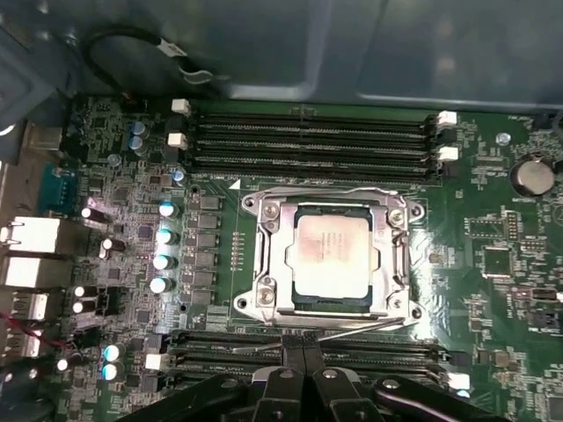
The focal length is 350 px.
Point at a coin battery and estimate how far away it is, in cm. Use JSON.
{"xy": [533, 175], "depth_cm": 19.4}
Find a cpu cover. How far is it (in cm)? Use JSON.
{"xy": [266, 255], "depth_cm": 18.8}
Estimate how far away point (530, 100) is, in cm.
19.6
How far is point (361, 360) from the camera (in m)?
0.181
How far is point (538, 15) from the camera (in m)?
0.135
